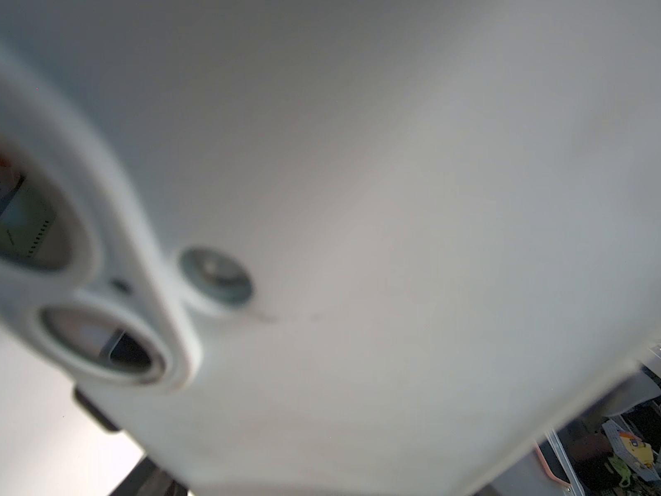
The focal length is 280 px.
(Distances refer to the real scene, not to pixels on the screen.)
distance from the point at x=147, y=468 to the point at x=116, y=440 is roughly 30.4 cm
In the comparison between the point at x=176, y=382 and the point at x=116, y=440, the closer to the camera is the point at x=176, y=382.
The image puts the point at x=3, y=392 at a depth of 23.4 cm.
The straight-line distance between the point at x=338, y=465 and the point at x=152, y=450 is 5.3 cm.
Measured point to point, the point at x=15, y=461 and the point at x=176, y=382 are 32.3 cm apart.
